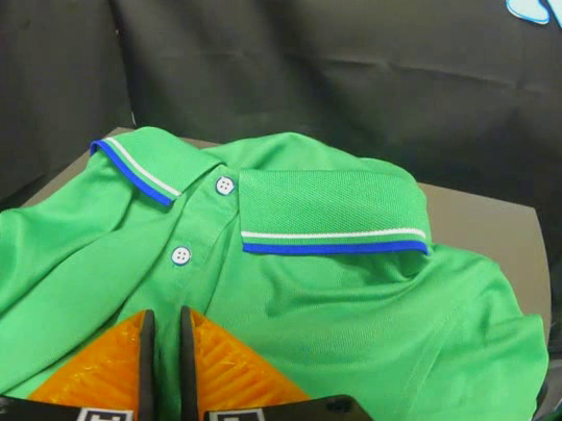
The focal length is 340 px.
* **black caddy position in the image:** Not in view
